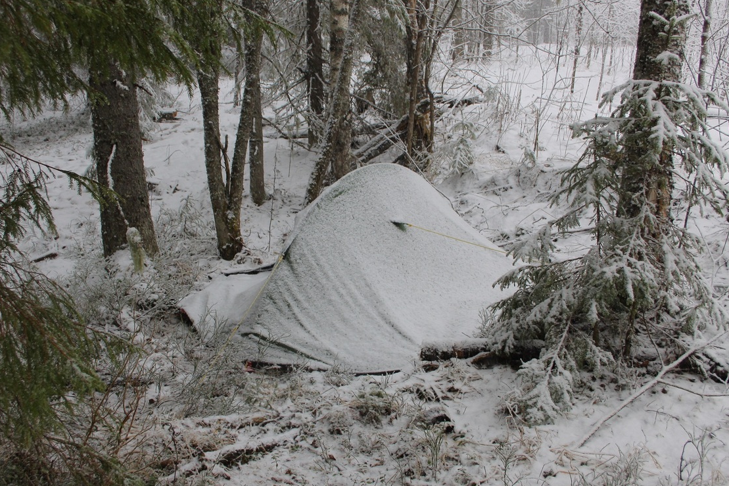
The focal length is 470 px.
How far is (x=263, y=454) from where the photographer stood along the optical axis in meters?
2.79

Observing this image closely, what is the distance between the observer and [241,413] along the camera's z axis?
10.3 feet

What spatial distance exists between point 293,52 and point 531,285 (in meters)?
7.59

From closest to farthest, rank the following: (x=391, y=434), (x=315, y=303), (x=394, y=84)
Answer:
(x=391, y=434) < (x=315, y=303) < (x=394, y=84)

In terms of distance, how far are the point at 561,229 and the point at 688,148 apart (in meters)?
0.87

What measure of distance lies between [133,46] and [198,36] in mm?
396

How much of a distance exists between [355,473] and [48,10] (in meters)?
2.61

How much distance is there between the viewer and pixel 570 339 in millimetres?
3204

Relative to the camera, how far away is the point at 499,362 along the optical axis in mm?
3681

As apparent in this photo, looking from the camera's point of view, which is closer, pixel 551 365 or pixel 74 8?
pixel 74 8

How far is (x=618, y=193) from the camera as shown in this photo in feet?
10.2

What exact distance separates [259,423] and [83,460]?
1.26 m

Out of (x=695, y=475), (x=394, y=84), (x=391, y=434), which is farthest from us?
(x=394, y=84)

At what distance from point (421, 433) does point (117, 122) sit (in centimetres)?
490

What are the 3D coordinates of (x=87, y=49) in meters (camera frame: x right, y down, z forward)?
(-1.28, -0.89, 2.13)

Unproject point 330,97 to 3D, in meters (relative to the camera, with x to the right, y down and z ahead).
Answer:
(-0.58, -2.46, 7.91)

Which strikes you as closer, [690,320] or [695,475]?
[695,475]

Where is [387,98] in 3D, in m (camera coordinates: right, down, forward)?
(0.46, -2.89, 9.38)

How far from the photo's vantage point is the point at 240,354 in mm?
4023

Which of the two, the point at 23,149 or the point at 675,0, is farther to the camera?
the point at 23,149

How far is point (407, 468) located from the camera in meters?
2.63

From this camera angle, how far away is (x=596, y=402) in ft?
10.2

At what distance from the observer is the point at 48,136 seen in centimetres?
1087
